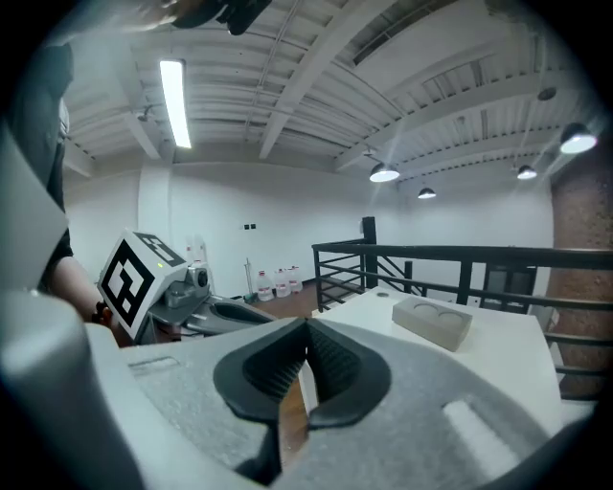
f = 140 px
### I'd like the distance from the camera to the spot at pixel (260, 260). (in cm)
259.1

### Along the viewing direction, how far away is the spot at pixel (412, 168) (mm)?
3093

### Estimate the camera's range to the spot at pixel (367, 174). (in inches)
154.4

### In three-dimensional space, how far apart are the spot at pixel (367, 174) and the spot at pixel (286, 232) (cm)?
313.5

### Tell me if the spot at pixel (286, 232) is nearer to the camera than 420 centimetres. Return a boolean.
True

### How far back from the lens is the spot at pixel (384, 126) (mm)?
1953

